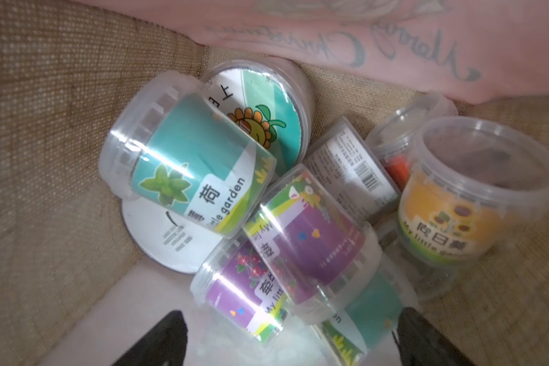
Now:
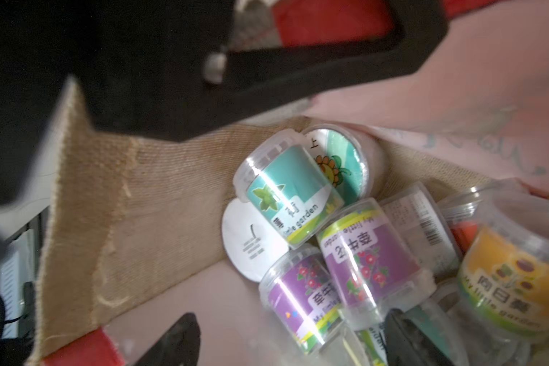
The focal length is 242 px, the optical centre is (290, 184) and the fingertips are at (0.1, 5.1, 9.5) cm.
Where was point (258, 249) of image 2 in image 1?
[185, 239]
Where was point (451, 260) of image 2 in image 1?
[390, 196]
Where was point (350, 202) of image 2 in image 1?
[288, 167]
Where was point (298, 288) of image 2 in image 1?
[241, 281]
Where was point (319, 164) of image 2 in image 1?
[239, 119]
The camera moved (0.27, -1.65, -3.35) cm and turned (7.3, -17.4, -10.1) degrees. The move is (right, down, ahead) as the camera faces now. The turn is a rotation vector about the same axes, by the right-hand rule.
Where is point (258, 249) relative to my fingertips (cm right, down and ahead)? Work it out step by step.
Match in image 1: (185, 239)
Lens distortion: small, but non-square pixels can throw off triangulation
Depth by eye ≈ 22.4 cm
Right of the camera ≈ -2.9 cm
Down from the camera ≈ 5.7 cm
Offset = (right, down, depth) − fingertips = (-2.9, 5.7, 22.4) − (0.1, 5.1, 9.5) = (-3.0, 0.6, 12.9) cm
Between the fingers? no
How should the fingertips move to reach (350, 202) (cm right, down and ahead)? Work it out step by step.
Match in image 1: (288, 167)
Lens distortion: small, but non-square pixels can throw off triangulation
Depth by eye ≈ 20.6 cm
Right of the camera = (x − centre x) × depth ÷ focal length = (350 − 290) × 20.6 ÷ 242 = 5.1 cm
Down from the camera = (y − centre y) × depth ÷ focal length = (202 − 184) × 20.6 ÷ 242 = 1.5 cm
Offset = (right, down, depth) − fingertips = (5.1, 1.5, 20.6) − (0.1, 5.1, 9.5) = (5.0, -3.6, 11.1) cm
Between the fingers? no
